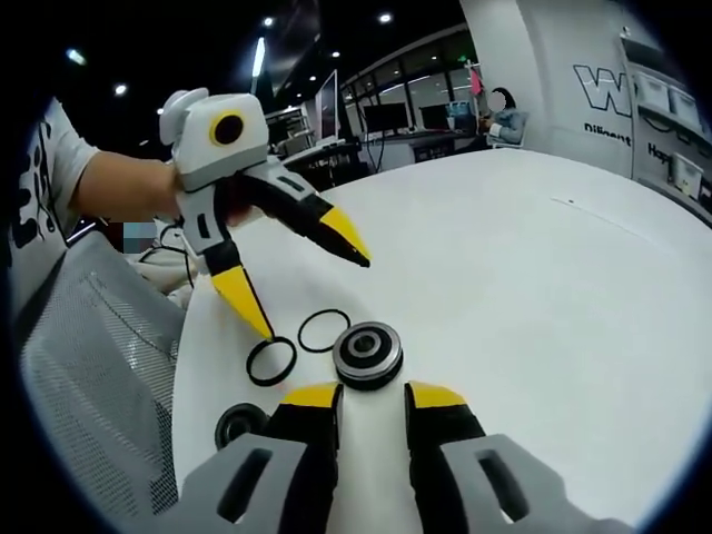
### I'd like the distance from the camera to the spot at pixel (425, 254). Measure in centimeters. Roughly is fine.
24

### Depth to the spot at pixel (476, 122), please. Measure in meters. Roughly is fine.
1.66

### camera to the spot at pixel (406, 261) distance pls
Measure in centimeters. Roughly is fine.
23

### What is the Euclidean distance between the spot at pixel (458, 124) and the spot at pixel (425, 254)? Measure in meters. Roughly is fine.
2.35

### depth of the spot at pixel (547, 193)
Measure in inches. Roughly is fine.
13

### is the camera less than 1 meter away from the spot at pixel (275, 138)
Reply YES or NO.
NO.

